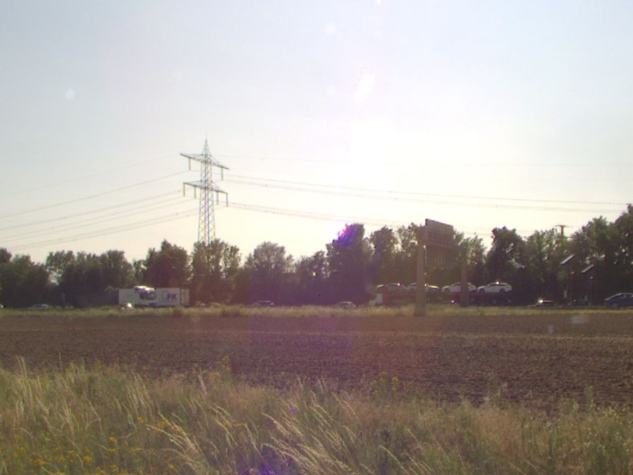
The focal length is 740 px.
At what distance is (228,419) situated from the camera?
7303 mm

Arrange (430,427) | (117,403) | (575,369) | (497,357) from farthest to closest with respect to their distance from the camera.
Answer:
(497,357) > (575,369) > (117,403) > (430,427)

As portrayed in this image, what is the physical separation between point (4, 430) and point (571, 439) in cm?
552

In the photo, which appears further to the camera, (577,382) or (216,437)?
(577,382)

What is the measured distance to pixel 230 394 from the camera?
7.75 m

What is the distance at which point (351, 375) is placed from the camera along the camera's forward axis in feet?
40.4

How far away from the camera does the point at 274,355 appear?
16.3 m

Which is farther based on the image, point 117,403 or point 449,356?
point 449,356

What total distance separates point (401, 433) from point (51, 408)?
11.0 feet

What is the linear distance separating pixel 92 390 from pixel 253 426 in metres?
2.63

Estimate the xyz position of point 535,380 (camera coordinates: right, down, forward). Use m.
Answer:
(3.32, 2.08, 11.15)

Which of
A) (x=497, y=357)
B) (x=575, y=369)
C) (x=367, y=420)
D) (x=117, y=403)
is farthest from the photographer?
(x=497, y=357)

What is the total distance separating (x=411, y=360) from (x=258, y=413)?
851 cm

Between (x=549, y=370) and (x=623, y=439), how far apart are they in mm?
7623

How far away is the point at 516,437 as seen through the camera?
591 cm

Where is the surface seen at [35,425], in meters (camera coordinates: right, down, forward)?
(-2.59, 1.67, 6.71)

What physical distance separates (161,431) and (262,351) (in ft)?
38.5

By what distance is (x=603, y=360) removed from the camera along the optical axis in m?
14.2

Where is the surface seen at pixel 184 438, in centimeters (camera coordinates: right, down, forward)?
(-121, 177, 666)

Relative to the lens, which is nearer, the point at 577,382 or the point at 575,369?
the point at 577,382

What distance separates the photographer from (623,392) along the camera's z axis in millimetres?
9994

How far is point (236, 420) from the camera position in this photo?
7112mm

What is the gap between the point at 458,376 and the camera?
11.8 metres
